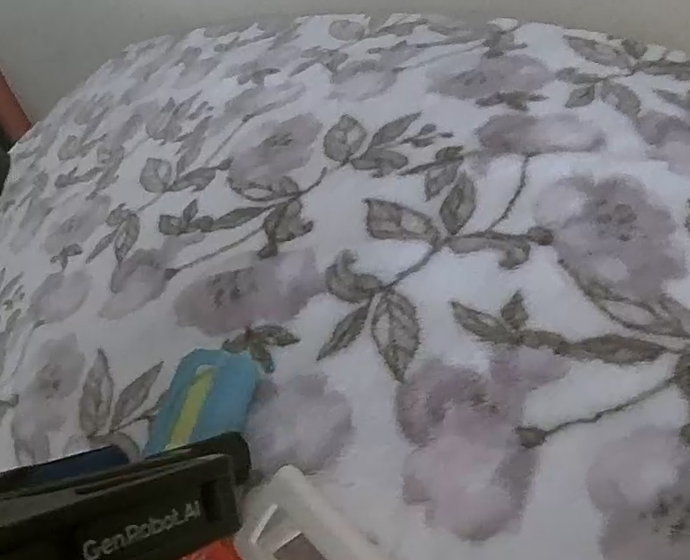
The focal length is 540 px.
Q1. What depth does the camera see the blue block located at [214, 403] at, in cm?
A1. 19.6 centimetres.

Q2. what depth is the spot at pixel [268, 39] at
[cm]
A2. 47.5 centimetres.

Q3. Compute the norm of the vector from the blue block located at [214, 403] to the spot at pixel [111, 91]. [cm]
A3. 50.6 centimetres.

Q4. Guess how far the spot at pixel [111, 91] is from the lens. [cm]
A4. 55.9 centimetres.

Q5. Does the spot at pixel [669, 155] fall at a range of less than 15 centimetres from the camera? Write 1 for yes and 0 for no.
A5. 0

